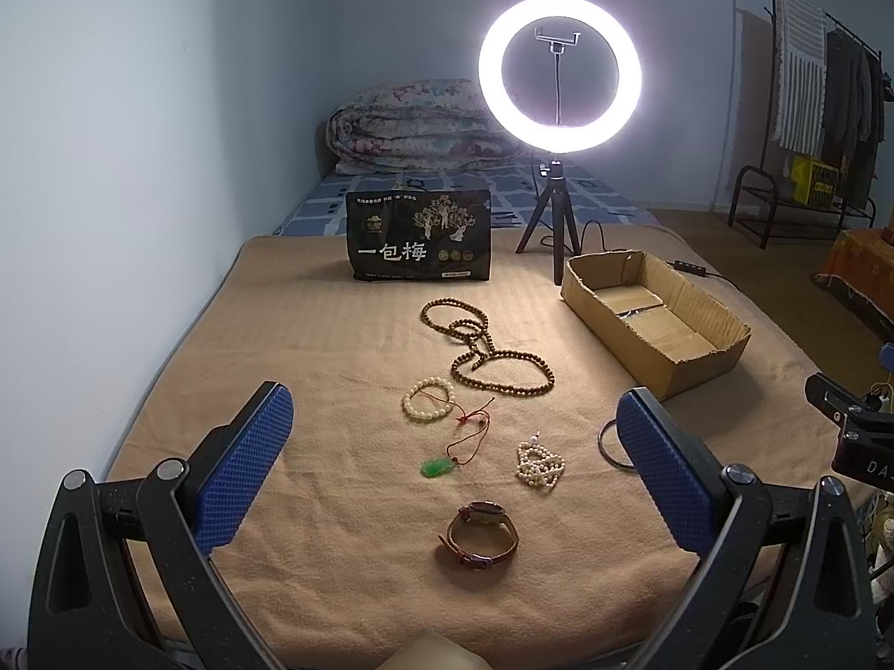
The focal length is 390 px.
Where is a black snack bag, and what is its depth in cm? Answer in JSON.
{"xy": [418, 244], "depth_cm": 63.4}
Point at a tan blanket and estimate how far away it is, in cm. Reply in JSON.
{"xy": [321, 384], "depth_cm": 43.3}
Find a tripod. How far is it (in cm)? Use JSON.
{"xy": [559, 86], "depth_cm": 55.9}
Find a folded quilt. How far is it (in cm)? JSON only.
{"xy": [411, 127], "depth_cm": 129.8}
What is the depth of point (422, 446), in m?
0.364
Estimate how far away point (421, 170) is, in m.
1.358
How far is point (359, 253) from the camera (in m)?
0.636
